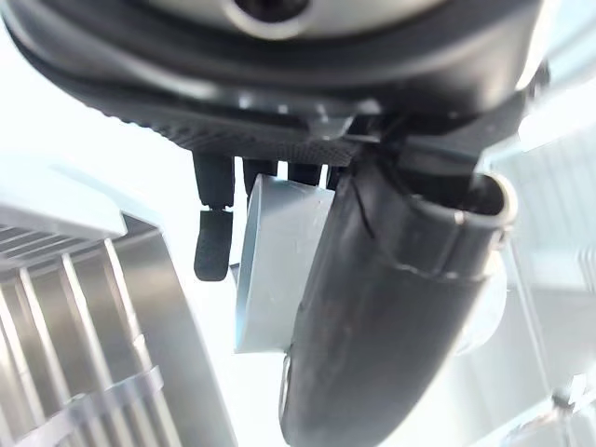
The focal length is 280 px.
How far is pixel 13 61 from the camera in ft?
0.81

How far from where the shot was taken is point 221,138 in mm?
69

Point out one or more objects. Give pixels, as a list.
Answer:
- cup (269, 261)

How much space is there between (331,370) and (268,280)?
3.7 cm

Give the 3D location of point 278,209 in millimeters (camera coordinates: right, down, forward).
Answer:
(-11, -9, 100)

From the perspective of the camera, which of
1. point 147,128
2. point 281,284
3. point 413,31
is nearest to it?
point 413,31

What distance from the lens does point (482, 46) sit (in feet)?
0.14

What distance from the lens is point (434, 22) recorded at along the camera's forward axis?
42 mm

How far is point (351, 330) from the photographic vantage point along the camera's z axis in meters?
0.06

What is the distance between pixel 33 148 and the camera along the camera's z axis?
0.768 ft

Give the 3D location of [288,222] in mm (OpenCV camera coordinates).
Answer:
(-8, -4, 99)

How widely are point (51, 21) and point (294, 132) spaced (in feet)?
0.13

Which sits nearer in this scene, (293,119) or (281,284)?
(293,119)

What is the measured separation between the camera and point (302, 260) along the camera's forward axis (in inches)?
3.82

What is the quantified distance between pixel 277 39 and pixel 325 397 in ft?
0.26

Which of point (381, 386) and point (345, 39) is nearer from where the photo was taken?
point (345, 39)

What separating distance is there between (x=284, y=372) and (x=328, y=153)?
67 mm

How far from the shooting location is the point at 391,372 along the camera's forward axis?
6.6 cm
